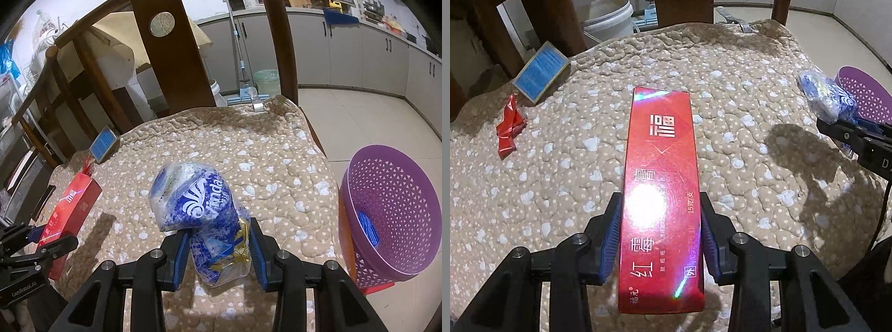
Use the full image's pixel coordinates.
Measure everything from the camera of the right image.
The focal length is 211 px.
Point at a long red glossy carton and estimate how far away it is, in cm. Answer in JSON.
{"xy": [660, 189], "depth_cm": 10.4}
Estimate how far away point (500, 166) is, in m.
0.22
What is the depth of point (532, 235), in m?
0.17
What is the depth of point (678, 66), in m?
0.29
